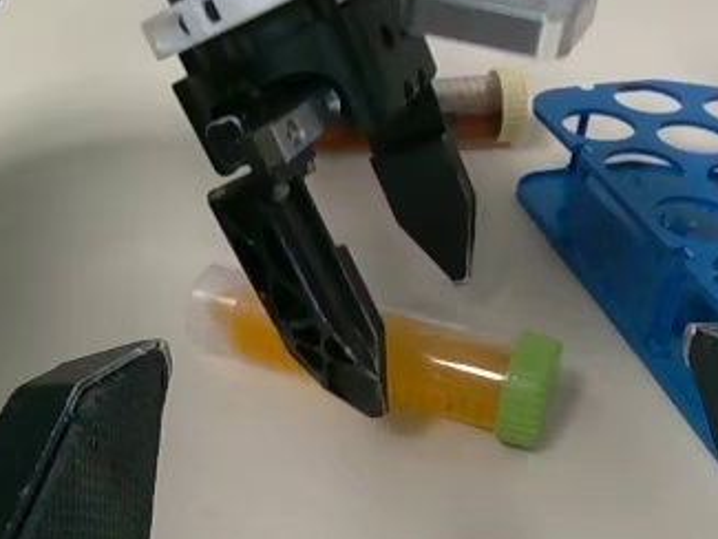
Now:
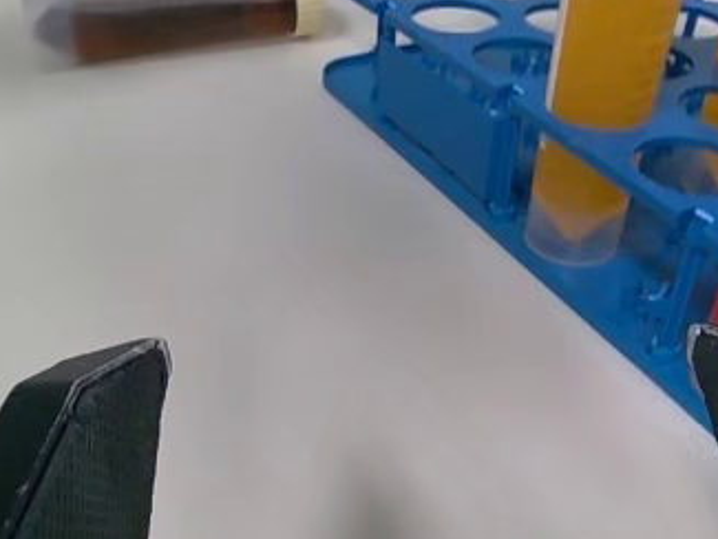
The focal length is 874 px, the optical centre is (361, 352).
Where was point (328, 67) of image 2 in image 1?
[523, 178]
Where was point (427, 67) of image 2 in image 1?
[611, 209]
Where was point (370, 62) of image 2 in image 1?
[562, 180]
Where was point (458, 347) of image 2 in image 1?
[600, 469]
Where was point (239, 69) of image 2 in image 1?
hidden
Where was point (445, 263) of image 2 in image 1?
[600, 387]
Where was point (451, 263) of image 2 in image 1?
[606, 388]
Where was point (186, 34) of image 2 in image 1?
hidden
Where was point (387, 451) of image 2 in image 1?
out of view
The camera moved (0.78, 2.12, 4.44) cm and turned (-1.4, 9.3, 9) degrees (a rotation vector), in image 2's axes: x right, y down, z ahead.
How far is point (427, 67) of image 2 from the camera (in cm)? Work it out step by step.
In image 1: (611, 209)
Lens distortion: small
With the camera's turn undone = (611, 209) rotated by (1.4, -9.3, -9) degrees = (438, 166)
Disparity in y = 166 - 67 = 99 px
Pixels from centre = 166 - 352 = -186 px
Depth = (focal length * move down - pixels from centre * move ahead) / disparity = (874 * 2.12 - (-186) * 4.44) / 99 = (1852.88 - (-825.84)) / 99 = 2678.72 / 99 = 27.1 cm
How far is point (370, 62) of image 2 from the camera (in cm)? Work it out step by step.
In image 1: (562, 180)
Lens distortion: small
With the camera's turn undone = (562, 180) rotated by (1.4, -9.3, -9) degrees = (388, 144)
Disparity in y = 144 - 62 = 82 px
Pixels from centre = 144 - 352 = -208 px
Depth = (focal length * move down - pixels from centre * move ahead) / disparity = (874 * 2.12 - (-208) * 4.44) / 82 = (1852.88 - (-923.52)) / 82 = 2776.4 / 82 = 33.9 cm
